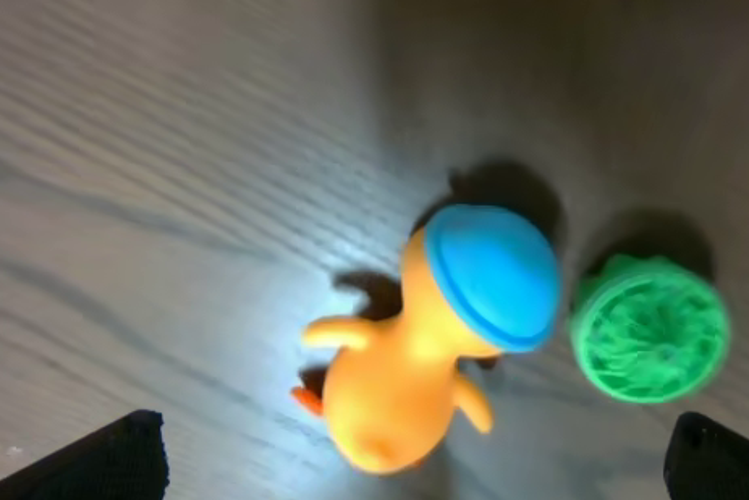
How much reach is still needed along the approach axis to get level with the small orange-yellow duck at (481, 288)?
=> 6.7 centimetres.
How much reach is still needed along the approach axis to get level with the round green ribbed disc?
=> 8.1 centimetres.
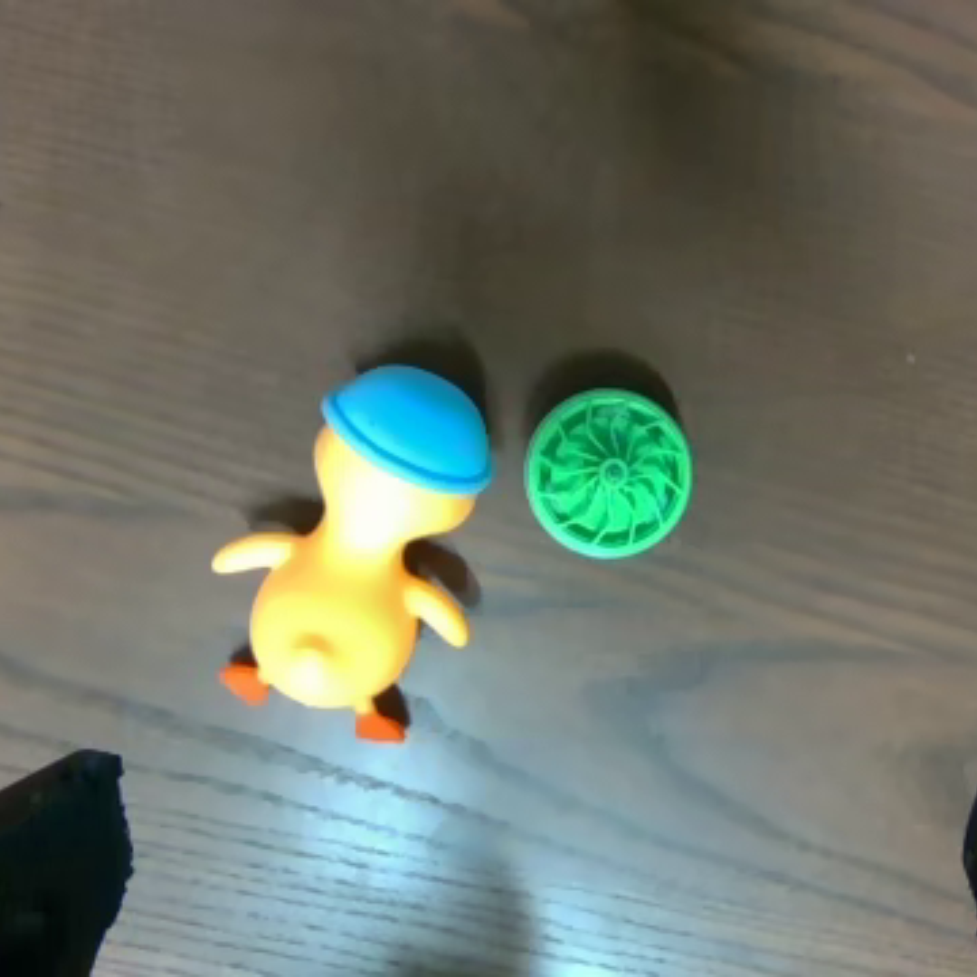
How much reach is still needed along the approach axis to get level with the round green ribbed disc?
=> 17.5 centimetres.
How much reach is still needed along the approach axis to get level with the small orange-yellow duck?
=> 14.2 centimetres.
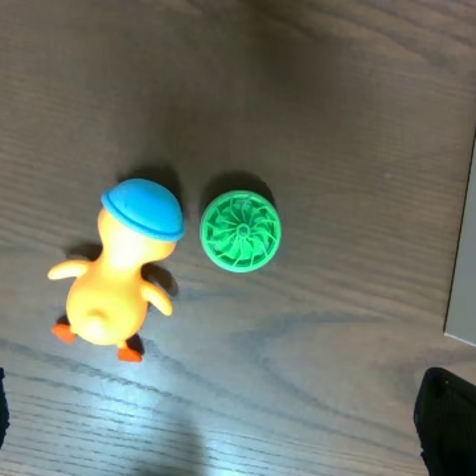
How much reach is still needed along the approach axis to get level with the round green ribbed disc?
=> 17.5 centimetres.
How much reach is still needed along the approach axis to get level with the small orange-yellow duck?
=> 14.3 centimetres.
